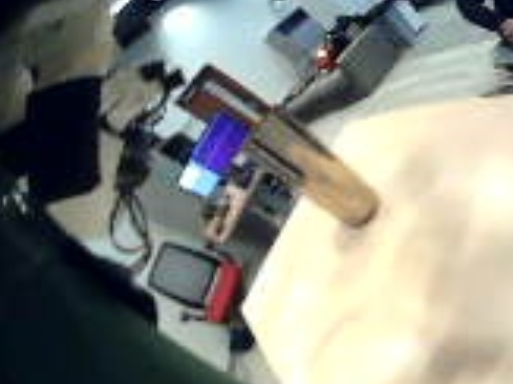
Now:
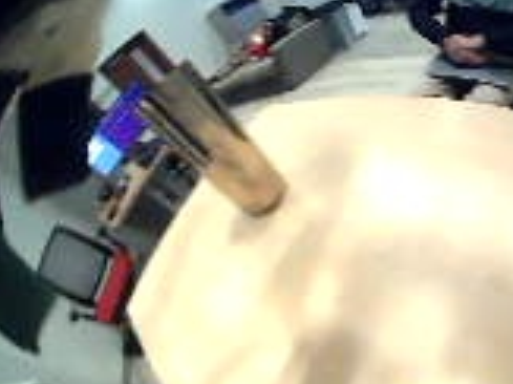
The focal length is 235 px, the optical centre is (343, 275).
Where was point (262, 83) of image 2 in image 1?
[337, 94]
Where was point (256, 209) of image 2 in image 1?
[354, 221]
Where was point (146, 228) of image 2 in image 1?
[249, 240]
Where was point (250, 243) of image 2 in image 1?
[352, 252]
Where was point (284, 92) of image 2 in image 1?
[360, 100]
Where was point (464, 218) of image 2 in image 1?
out of view
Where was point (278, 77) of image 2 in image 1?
[351, 86]
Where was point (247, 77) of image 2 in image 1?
[320, 91]
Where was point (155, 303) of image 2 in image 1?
[269, 308]
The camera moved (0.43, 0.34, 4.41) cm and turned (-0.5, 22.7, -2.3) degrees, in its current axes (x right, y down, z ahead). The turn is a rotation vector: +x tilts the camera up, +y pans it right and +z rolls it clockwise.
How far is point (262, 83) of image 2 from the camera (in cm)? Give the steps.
Same point in image 1: (337, 94)
Lens distortion: too large to triangulate
Depth: about 226.6 cm
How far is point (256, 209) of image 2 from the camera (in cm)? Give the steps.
Same point in image 1: (354, 221)
Lens distortion: small
With the camera's turn undone = (354, 221) rotated by (0.5, -22.7, 2.3) degrees = (260, 214)
Parallax in y = 214 - 209 = 5 px, too small to triangulate
Depth: about 40.7 cm
